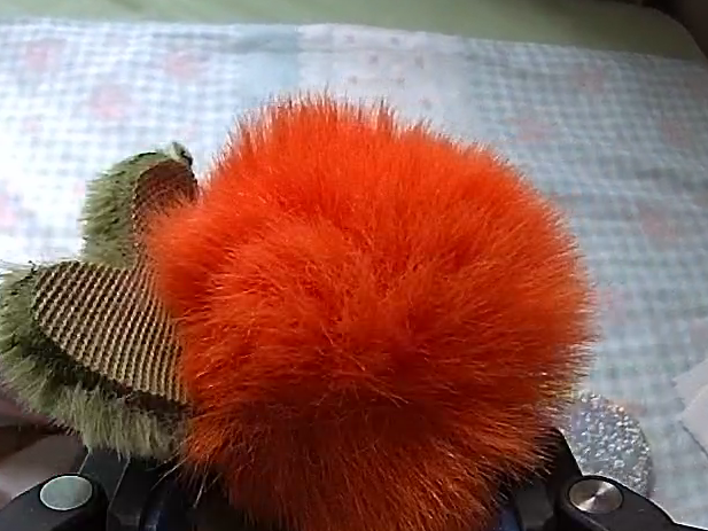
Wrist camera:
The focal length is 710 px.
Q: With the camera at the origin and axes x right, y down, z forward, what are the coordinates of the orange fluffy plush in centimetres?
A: 0.5, 1.3, 8.1
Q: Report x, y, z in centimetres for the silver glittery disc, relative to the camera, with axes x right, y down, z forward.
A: 19.7, 18.8, 45.4
